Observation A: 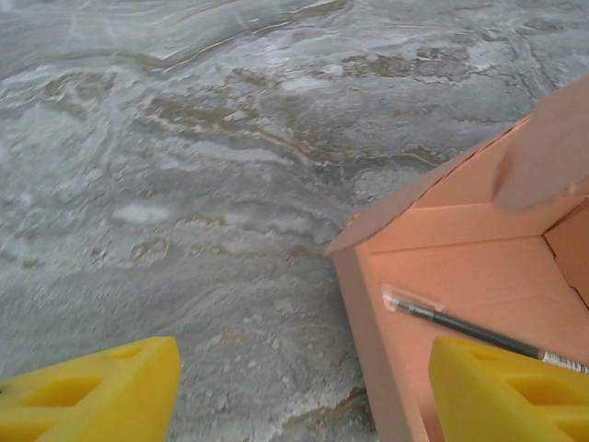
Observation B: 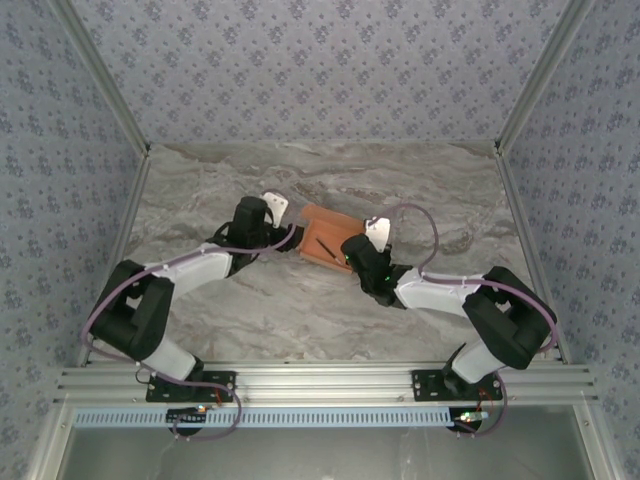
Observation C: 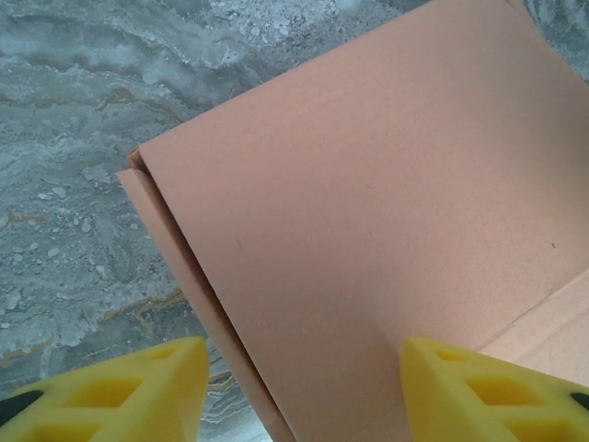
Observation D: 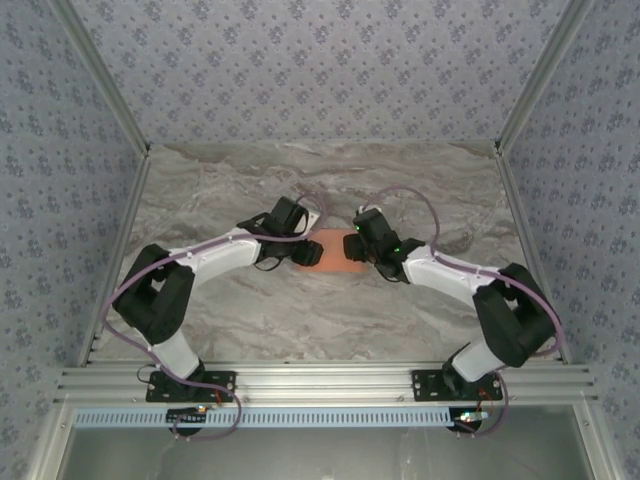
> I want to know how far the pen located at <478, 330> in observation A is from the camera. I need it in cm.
19.7 centimetres
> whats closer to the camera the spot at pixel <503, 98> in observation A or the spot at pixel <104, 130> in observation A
the spot at pixel <104, 130> in observation A
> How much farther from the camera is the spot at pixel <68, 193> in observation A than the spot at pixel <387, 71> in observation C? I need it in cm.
9.9 centimetres
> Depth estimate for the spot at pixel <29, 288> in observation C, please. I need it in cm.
13.8 centimetres
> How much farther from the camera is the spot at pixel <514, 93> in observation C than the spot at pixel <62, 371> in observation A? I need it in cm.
5.3 centimetres
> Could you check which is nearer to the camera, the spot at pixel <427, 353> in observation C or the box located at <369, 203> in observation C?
the spot at pixel <427, 353> in observation C
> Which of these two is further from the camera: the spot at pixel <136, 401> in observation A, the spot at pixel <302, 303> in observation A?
the spot at pixel <302, 303> in observation A
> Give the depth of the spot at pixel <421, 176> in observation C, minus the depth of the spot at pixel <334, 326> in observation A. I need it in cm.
-8.3 centimetres
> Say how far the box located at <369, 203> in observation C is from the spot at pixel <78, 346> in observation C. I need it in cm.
12.3 centimetres
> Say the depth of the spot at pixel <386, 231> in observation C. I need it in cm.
11.1 centimetres
